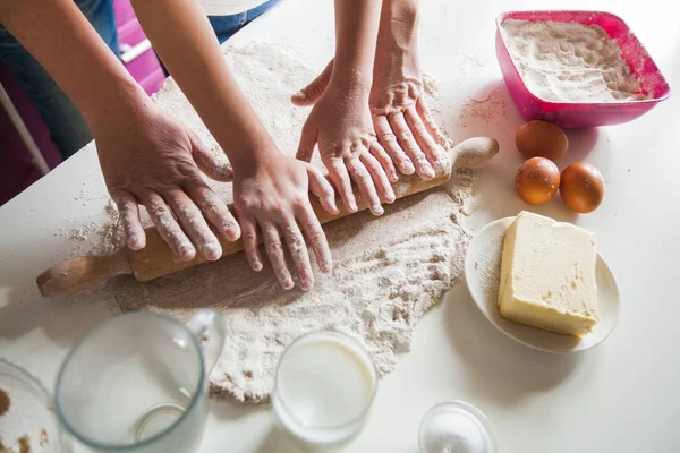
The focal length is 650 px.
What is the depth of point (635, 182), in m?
0.69
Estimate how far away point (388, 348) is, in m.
0.55
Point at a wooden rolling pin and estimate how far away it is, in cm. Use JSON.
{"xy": [166, 259], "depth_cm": 56.7}
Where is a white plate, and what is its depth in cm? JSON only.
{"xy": [519, 332], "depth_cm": 54.8}
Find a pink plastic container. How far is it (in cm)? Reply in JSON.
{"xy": [585, 109], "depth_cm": 67.3}
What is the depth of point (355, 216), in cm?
64.1
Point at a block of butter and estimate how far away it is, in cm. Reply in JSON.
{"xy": [549, 275], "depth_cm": 54.3}
